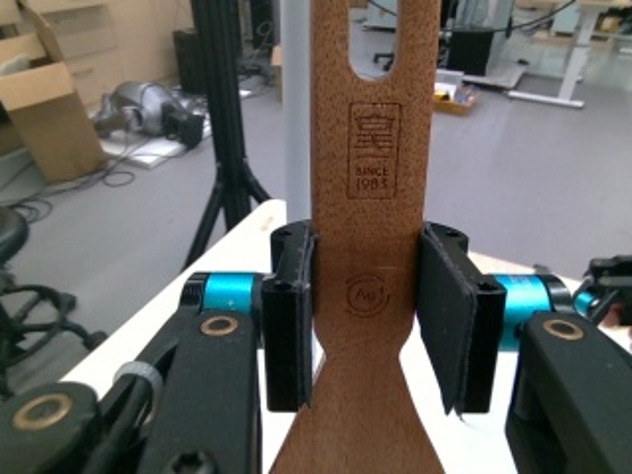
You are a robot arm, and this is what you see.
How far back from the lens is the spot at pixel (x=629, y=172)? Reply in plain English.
From the viewpoint of this photo, the spot at pixel (x=629, y=172) is 2.16 meters away.
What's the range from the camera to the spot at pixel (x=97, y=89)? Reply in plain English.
As far as I can tell, the spot at pixel (x=97, y=89) is 2.67 meters from the camera.
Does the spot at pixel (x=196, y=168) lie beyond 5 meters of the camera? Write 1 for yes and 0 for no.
0
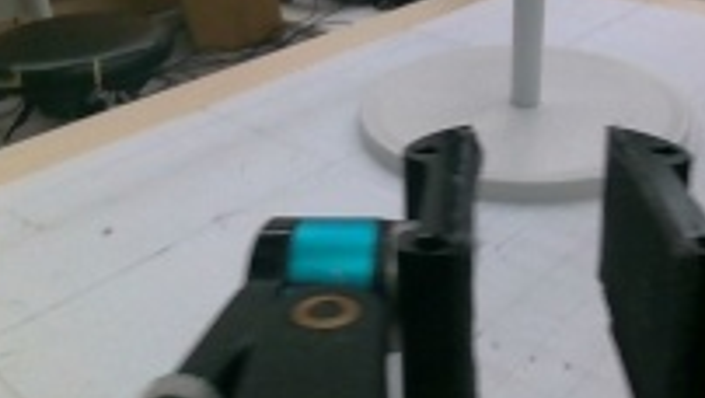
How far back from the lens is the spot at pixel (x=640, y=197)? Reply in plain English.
From the viewpoint of this photo, the spot at pixel (x=640, y=197) is 0.09 meters away.
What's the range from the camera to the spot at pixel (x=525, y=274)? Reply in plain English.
As far as I can tell, the spot at pixel (x=525, y=274) is 0.34 meters from the camera.
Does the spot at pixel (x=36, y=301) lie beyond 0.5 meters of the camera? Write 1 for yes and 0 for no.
0
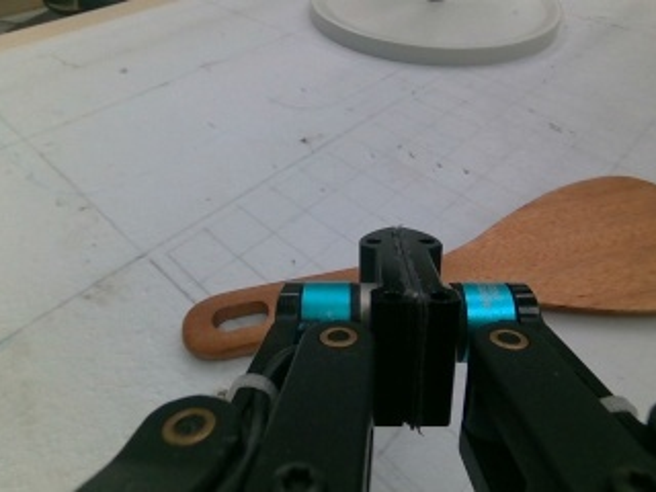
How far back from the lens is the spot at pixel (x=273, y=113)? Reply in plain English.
From the viewpoint of this photo, the spot at pixel (x=273, y=113) is 0.27 meters away.
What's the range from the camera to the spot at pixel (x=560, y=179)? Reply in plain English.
As far as I can tell, the spot at pixel (x=560, y=179) is 0.22 meters from the camera.
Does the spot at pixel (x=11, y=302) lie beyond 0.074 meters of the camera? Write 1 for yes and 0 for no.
1
